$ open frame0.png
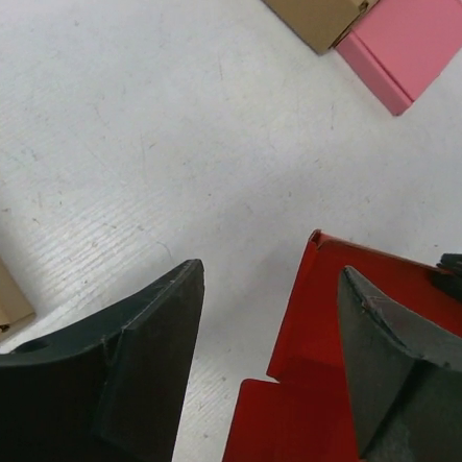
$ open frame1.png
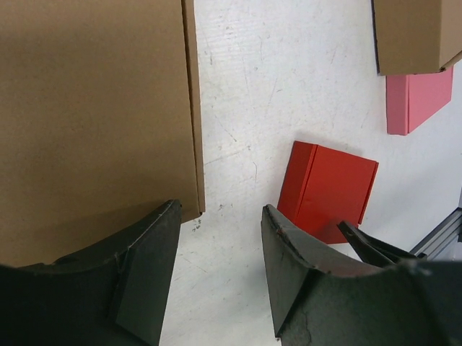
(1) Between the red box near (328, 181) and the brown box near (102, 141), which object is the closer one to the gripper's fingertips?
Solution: the brown box
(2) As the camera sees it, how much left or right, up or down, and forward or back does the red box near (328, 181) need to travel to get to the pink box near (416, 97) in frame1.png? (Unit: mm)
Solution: right 132mm / up 106mm / forward 58mm
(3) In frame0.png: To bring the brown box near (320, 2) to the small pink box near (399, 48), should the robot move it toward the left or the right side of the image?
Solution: right
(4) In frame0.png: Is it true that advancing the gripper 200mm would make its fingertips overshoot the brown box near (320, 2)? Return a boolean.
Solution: false
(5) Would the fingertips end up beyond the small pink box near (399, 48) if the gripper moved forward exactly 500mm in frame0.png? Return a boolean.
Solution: true
